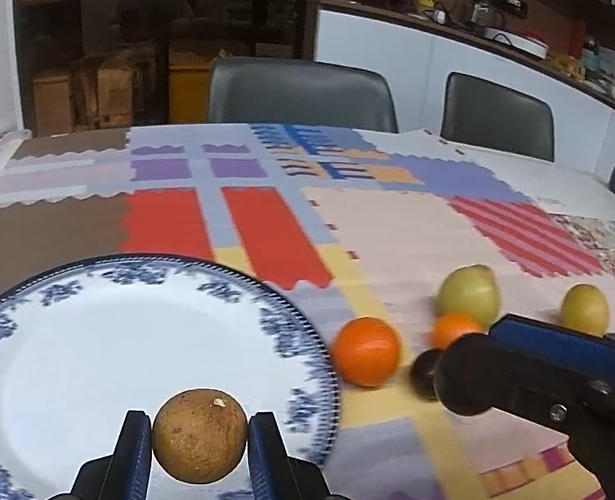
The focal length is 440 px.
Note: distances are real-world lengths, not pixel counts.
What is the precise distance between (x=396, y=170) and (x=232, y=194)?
0.865ft

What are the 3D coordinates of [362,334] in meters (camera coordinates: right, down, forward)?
(0.031, 0.044, 0.233)

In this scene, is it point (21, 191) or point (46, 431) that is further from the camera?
point (21, 191)

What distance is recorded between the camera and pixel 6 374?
0.616 feet

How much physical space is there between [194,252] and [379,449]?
0.669ft

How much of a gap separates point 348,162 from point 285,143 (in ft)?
0.32

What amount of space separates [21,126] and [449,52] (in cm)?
133.0

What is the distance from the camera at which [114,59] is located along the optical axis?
45.92 inches

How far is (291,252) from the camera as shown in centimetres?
35.7

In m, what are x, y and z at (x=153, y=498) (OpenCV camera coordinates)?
(-0.060, 0.103, 0.153)

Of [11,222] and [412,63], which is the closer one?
[11,222]

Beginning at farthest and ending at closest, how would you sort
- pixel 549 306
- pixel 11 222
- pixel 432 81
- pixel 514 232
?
pixel 432 81 → pixel 514 232 → pixel 549 306 → pixel 11 222

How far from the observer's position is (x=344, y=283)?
1.090 feet

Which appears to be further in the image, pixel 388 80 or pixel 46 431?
pixel 388 80

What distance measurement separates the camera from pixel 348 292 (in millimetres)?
321

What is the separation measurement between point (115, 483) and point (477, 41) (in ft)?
5.15

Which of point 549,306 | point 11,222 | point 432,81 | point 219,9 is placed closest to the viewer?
point 11,222

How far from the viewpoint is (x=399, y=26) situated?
118.9cm

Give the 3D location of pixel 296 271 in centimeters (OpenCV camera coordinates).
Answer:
(-0.8, 1.6, 33.4)

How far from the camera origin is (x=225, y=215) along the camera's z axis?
0.40 m

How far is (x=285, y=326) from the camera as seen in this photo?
0.26m

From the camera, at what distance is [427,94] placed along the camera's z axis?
4.383 ft

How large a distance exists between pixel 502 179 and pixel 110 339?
25.68 inches
